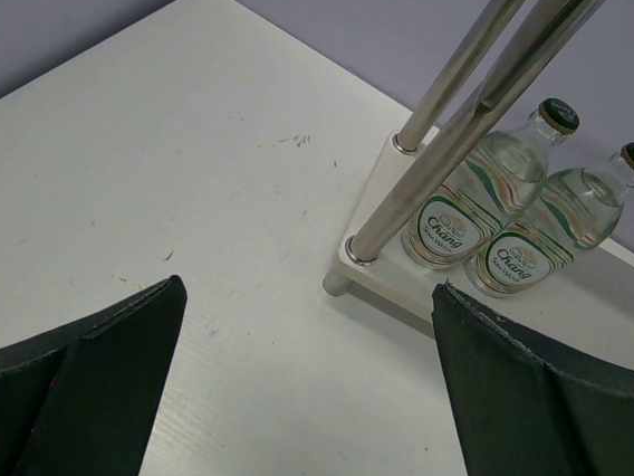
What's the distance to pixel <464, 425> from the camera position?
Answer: Around 11.5cm.
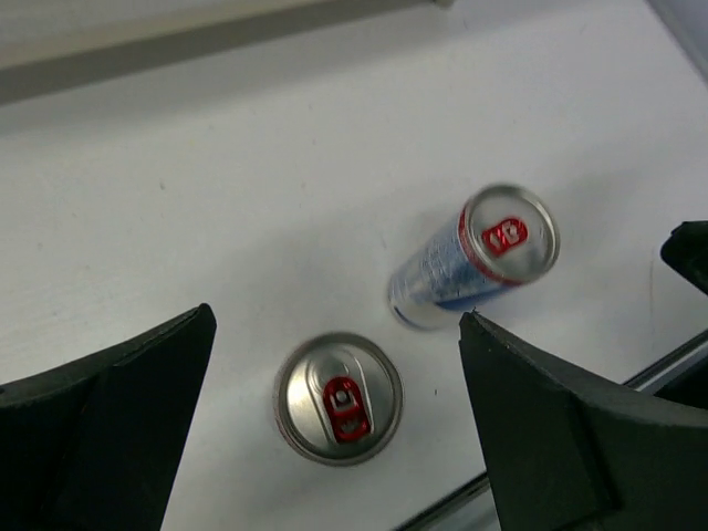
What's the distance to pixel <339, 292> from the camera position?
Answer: Around 32.1cm.
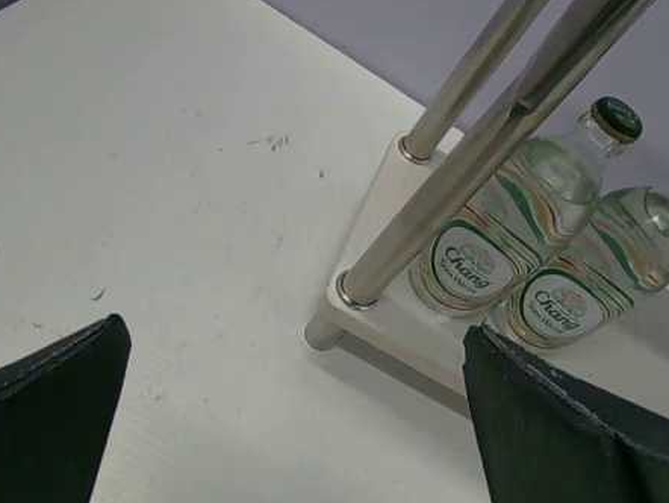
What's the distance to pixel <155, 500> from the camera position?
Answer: Around 32.6cm.
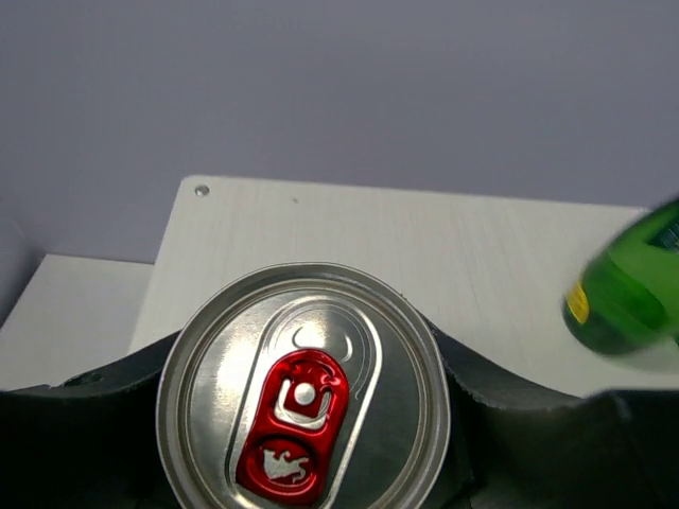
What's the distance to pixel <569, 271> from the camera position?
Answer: Around 34.0cm.
